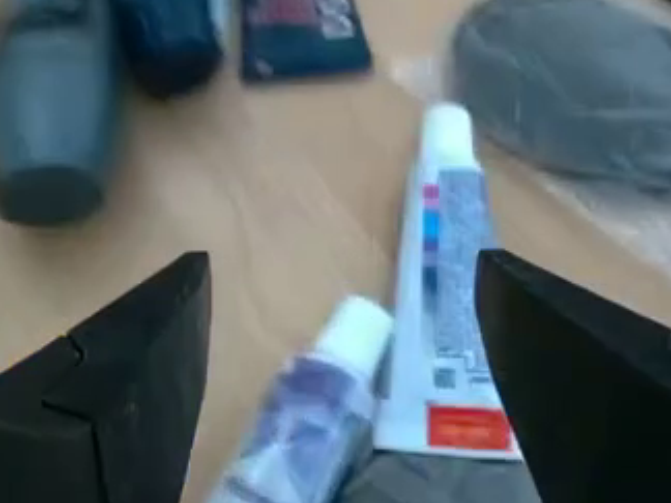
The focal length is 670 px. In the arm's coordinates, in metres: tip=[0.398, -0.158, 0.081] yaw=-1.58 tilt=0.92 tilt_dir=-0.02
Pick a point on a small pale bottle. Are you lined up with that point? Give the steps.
Small pale bottle: at (305, 406)
Where the gripper would land if lowered vertically: (312, 384)
Gap right in the image ≈ -0.002 m
Gap up in the image ≈ -0.005 m
Image right, in the arm's axes = (cos(yaw), sin(yaw)) = (cos(-1.58), sin(-1.58)) = (-0.009, -1.000)
Image up, in the arm's axes = (-sin(yaw), cos(yaw)) = (1.000, -0.009)
Move = gap right * image right + gap up * image up = -0.002 * (-0.009, -1.000) + (-0.005) * (1.000, -0.009) = (-0.005, 0.002) m
Target = tip + move = (0.398, -0.158) + (-0.005, 0.002) = (0.393, -0.156) m
Length of the move = sqrt((-0.005)^2 + 0.002^2) = 0.005 m
Lined up (within 0.02 m)? 0.005 < 0.02, so yes
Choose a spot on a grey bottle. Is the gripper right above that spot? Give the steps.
Grey bottle: at (44, 98)
Where the gripper would land if lowered vertically: (312, 384)
Gap right in the image ≈ -0.071 m
Gap up in the image ≈ 0.065 m
Image right, in the arm's axes = (cos(yaw), sin(yaw)) = (cos(-1.58), sin(-1.58)) = (-0.009, -1.000)
Image up, in the arm's axes = (-sin(yaw), cos(yaw)) = (1.000, -0.009)
Move = gap right * image right + gap up * image up = -0.071 * (-0.009, -1.000) + 0.065 * (1.000, -0.009) = (0.066, 0.070) m
Target = tip + move = (0.398, -0.158) + (0.066, 0.070) = (0.464, -0.088) m
Length of the move = sqrt(0.066^2 + 0.070^2) = 0.096 m
Lined up (within 0.02 m)? 0.096 >= 0.02, so no
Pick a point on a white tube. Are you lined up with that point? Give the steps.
White tube: at (444, 284)
Where the gripper would land if lowered vertically: (312, 384)
Gap right in the image ≈ 0.037 m
Gap up in the image ≈ 0.027 m
Image right, in the arm's axes = (cos(yaw), sin(yaw)) = (cos(-1.58), sin(-1.58)) = (-0.009, -1.000)
Image up, in the arm's axes = (-sin(yaw), cos(yaw)) = (1.000, -0.009)
Move = gap right * image right + gap up * image up = 0.037 * (-0.009, -1.000) + 0.027 * (1.000, -0.009) = (0.027, -0.037) m
Target = tip + move = (0.398, -0.158) + (0.027, -0.037) = (0.425, -0.195) m
Length of the move = sqrt(0.027^2 + (-0.037)^2) = 0.046 m
Lined up (within 0.02 m)? 0.046 >= 0.02, so no
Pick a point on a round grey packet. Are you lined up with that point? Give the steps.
Round grey packet: at (605, 87)
Where the gripper would land if lowered vertically: (312, 384)
Gap right in the image ≈ 0.101 m
Gap up in the image ≈ 0.099 m
Image right, in the arm's axes = (cos(yaw), sin(yaw)) = (cos(-1.58), sin(-1.58)) = (-0.009, -1.000)
Image up, in the arm's axes = (-sin(yaw), cos(yaw)) = (1.000, -0.009)
Move = gap right * image right + gap up * image up = 0.101 * (-0.009, -1.000) + 0.099 * (1.000, -0.009) = (0.098, -0.102) m
Target = tip + move = (0.398, -0.158) + (0.098, -0.102) = (0.496, -0.260) m
Length of the move = sqrt(0.098^2 + (-0.102)^2) = 0.141 m
Lined up (within 0.02 m)? 0.141 >= 0.02, so no
